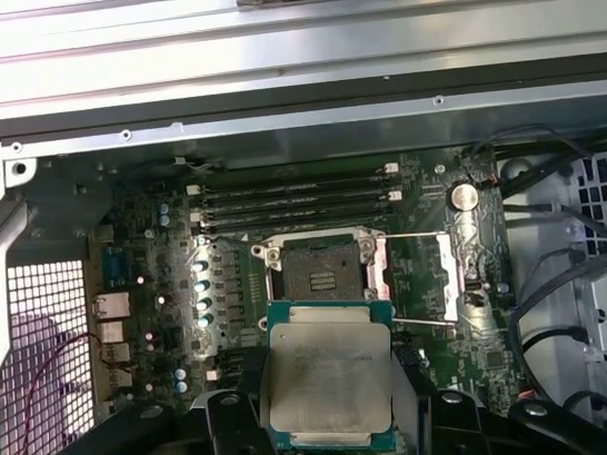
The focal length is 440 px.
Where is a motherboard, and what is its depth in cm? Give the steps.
Position in the image: (200, 245)
Edges: (94, 304), (509, 278)
Apparent size = sqrt((509 - 94)^2 + (304 - 278)^2) = 416 px
Actual size ≈ 30.2 cm
Distance from the camera = focal length * actual size / apparent size = 440 * 30.2 / 416 = 31.9 cm
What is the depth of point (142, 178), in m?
0.327
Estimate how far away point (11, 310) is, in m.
0.229
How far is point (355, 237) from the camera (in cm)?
33.3
